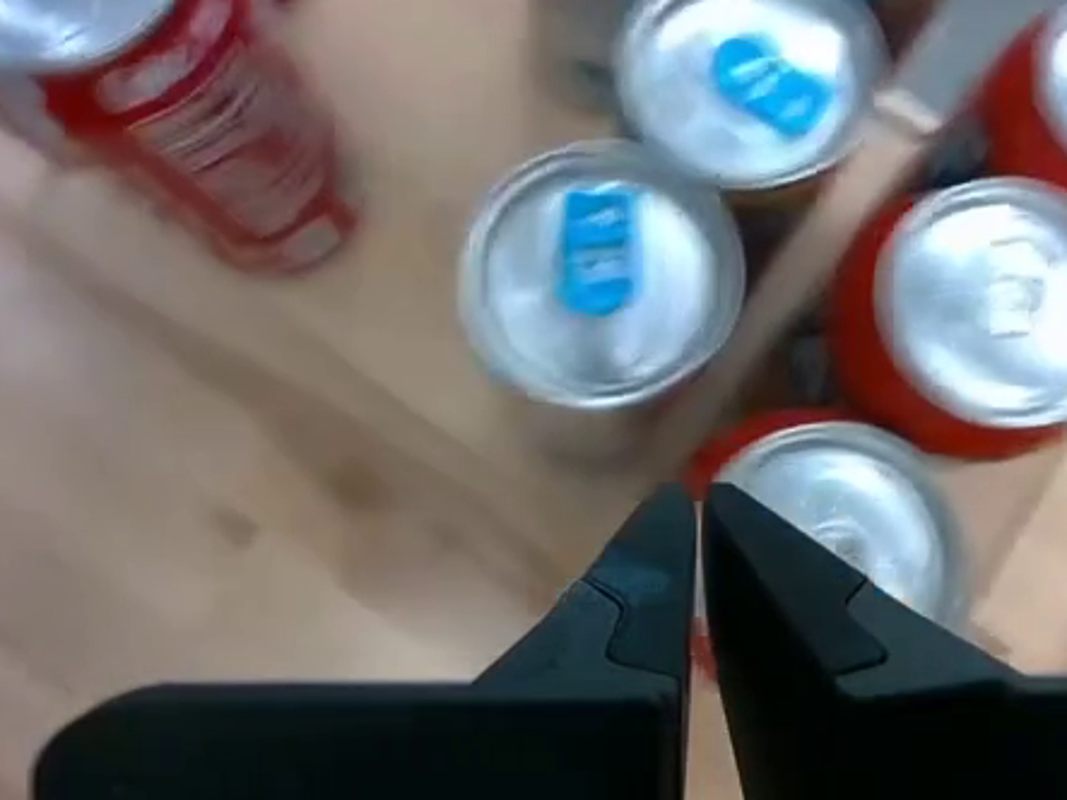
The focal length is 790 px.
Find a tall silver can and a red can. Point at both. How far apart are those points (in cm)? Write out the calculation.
Tall silver can: pixel (603, 259), depth ~ 14.8 cm
Red can: pixel (121, 49), depth ~ 16.3 cm
Offset in the image plane ~ 11.2 cm
Depth offset = 16.3 - 14.8 = 1.5 cm
Straight-line distance = sqrt(offset in the image plane**2 + depth offset**2) = sqrt(11.2**2 + 1.5**2) = 11.3 cm
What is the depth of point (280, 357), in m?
0.32
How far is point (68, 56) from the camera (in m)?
0.16
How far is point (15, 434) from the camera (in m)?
0.31
